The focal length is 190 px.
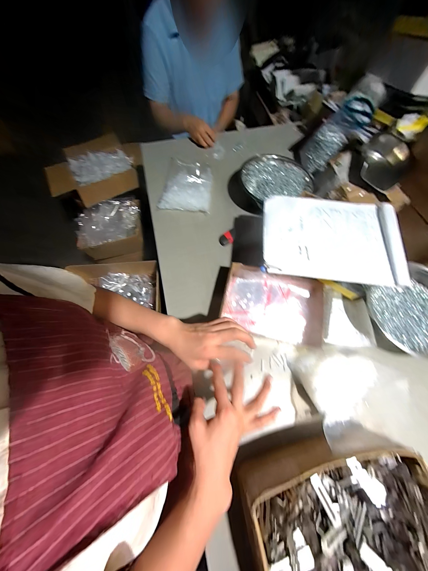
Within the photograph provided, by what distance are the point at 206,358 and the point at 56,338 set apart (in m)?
0.22

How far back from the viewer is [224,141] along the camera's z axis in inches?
30.45

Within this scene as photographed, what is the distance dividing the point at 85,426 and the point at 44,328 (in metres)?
0.11

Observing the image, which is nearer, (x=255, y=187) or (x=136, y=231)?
(x=255, y=187)

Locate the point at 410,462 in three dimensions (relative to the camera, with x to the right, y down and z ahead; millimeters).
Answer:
(339, 305, 326)

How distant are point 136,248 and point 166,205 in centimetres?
38.7

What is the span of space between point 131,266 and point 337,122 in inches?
34.32

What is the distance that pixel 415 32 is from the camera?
508 mm

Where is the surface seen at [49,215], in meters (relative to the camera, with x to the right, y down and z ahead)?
(-1.007, -0.429, 1.154)

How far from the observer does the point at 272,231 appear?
0.44 m

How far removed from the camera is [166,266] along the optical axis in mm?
612

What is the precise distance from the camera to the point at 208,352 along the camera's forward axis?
33.8 cm

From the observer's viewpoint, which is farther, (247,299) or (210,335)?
(247,299)

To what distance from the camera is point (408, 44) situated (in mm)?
532

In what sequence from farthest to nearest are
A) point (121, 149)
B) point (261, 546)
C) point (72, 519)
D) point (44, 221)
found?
point (44, 221) > point (121, 149) > point (261, 546) > point (72, 519)

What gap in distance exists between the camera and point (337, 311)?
1.794 feet

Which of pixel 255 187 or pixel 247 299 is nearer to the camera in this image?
pixel 247 299

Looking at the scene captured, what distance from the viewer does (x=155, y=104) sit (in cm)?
82.4

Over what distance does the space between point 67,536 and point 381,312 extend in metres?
0.69

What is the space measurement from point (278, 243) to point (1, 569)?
1.643ft

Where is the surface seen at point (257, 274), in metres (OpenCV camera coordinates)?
(0.123, -0.031, 0.528)

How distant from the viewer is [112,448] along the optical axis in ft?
0.61

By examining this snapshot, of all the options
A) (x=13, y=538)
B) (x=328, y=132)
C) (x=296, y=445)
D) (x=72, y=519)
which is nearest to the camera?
(x=13, y=538)
